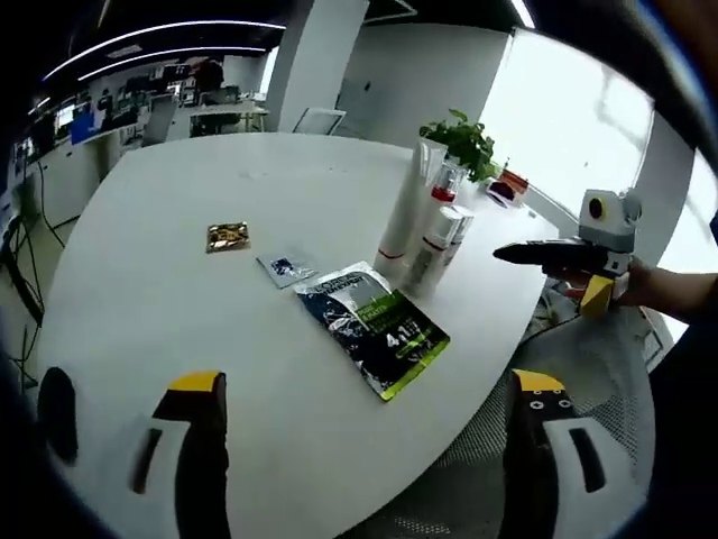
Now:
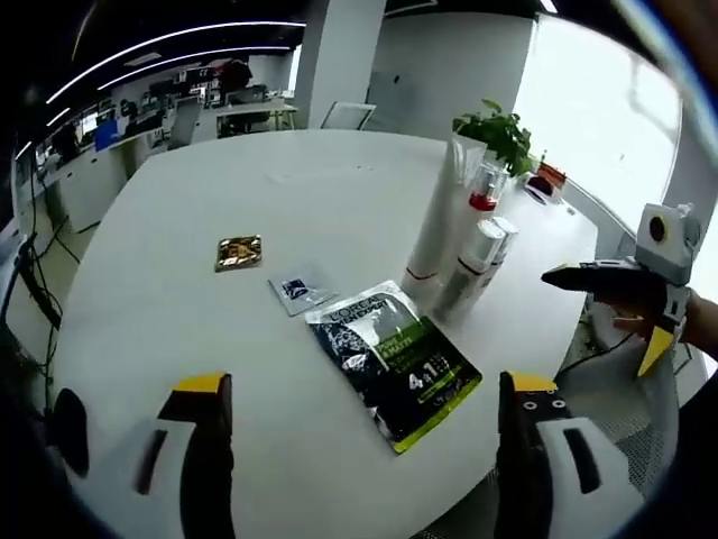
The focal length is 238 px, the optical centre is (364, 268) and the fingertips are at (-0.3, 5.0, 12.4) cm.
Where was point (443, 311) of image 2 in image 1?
[412, 285]
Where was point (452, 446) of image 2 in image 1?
[432, 397]
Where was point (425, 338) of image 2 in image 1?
[398, 306]
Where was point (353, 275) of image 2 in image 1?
[332, 255]
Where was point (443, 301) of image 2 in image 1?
[411, 277]
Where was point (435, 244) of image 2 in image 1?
[404, 226]
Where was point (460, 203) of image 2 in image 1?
[425, 194]
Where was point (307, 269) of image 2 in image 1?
[291, 251]
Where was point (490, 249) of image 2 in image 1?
[450, 229]
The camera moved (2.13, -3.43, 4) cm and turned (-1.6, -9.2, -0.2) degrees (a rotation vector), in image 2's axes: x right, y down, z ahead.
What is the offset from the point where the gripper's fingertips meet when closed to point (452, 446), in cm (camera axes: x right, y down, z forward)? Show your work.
Same point in image 1: (432, 397)
Lens distortion: too large to triangulate
Estimated depth ≈ 15.5 cm
Right of the camera ≈ 7.8 cm
Down from the camera ≈ 15.7 cm
From the fingertips = (right, down, depth) − fingertips = (7.8, 15.7, 15.5) − (-0.3, 5.0, 12.4) = (8.1, 10.7, 3.1) cm
Between the fingers? no
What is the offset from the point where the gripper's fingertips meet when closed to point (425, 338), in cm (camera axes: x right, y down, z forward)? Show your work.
Same point in image 1: (398, 306)
Lens distortion: too large to triangulate
Estimated depth ≈ 23.7 cm
Right of the camera ≈ 6.5 cm
Down from the camera ≈ 7.4 cm
From the fingertips = (right, down, depth) − fingertips = (6.5, 7.4, 23.7) − (-0.3, 5.0, 12.4) = (6.8, 2.4, 11.3) cm
Between the fingers? no
